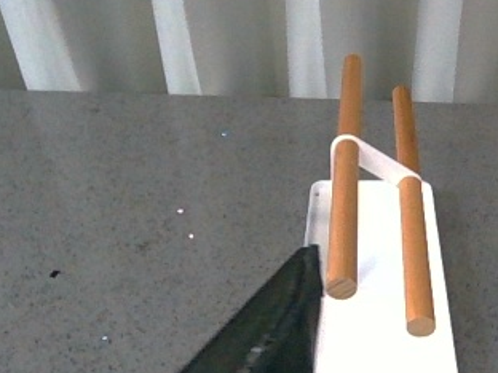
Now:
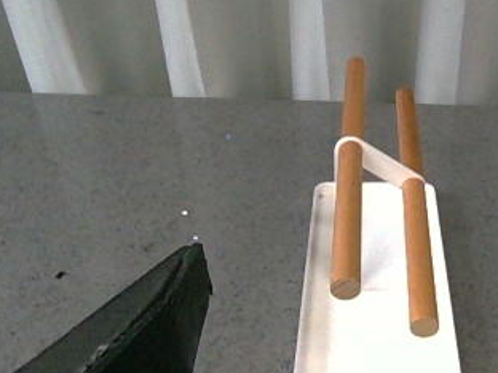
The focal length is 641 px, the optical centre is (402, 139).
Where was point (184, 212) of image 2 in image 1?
[180, 211]
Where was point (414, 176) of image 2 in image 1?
[410, 174]
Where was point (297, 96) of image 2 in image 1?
[294, 93]
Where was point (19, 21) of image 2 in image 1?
[14, 18]
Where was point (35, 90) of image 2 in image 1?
[30, 87]
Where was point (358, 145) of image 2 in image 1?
[354, 144]
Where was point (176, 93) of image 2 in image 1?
[172, 90]
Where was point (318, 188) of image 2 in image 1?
[314, 187]
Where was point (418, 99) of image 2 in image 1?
[416, 97]
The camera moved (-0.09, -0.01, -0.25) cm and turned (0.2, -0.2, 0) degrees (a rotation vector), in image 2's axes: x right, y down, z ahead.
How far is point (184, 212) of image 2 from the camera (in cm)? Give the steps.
In image 1: (180, 211)
Lens distortion: small
Corrected for the turn = (180, 211) rotated by (-0.2, 0.2, 0) degrees = (182, 213)
Disparity in x = 182 - 184 = -2 px, too small to triangulate
Estimated depth ≈ 55.4 cm
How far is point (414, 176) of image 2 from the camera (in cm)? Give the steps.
In image 1: (410, 174)
Lens distortion: small
Corrected for the turn = (410, 174) rotated by (-0.2, 0.2, 0) degrees = (412, 176)
Disparity in x = 412 - 414 = -2 px, too small to triangulate
Estimated depth ≈ 42.1 cm
